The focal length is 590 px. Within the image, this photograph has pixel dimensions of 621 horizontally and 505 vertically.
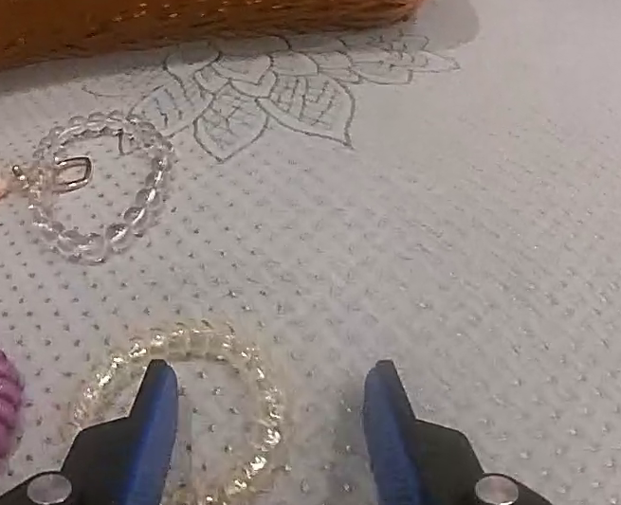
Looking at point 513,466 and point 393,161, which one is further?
point 393,161

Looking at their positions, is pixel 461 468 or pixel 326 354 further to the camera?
pixel 326 354

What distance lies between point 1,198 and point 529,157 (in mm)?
183

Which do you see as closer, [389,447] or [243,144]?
[389,447]

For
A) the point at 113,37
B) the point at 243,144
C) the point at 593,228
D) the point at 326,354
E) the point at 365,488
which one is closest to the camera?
the point at 365,488

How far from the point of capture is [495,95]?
0.688 ft

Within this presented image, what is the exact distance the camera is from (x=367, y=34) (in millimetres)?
241

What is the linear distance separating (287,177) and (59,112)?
0.11 meters

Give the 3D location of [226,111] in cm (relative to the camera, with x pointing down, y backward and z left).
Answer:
(-5.1, -20.5, 3.0)

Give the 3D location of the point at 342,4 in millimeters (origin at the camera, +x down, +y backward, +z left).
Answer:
(-103, -229, -14)

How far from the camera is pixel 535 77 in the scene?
220mm

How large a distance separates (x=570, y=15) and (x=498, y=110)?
114 mm

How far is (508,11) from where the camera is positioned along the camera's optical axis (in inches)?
10.29

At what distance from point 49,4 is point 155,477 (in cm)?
19.8

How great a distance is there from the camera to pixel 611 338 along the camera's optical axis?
0.14 meters

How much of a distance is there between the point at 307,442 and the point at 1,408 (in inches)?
2.89

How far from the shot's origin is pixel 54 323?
14.8 cm

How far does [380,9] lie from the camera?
0.23 meters

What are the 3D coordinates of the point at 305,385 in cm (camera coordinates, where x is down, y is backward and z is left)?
(3.1, -13.4, 0.1)

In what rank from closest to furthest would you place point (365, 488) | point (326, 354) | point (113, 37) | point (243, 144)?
1. point (365, 488)
2. point (326, 354)
3. point (243, 144)
4. point (113, 37)

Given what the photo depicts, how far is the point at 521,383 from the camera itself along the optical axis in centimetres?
13.3

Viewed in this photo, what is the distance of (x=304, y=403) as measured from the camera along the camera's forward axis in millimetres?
131

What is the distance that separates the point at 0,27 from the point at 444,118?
7.48 inches
